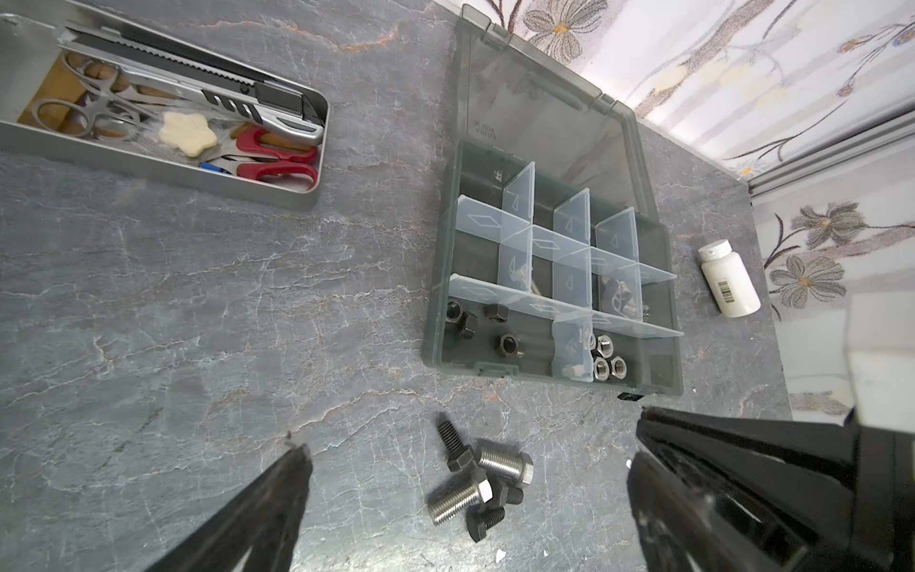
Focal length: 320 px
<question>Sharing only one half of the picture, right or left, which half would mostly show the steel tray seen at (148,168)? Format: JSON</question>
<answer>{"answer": "left"}</answer>
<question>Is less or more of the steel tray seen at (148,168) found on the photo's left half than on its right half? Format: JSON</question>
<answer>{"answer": "more"}</answer>
